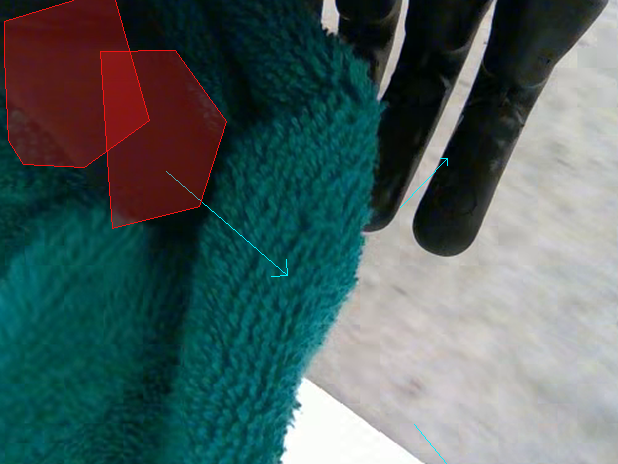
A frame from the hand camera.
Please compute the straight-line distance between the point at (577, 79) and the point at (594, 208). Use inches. 5.7
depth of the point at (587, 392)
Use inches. 21.1
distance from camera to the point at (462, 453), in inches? 22.8
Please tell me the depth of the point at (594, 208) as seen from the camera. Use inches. 21.1
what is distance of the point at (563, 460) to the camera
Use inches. 21.3
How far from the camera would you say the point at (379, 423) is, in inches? 24.2
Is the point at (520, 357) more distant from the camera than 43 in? no
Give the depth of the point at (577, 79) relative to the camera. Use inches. 21.4
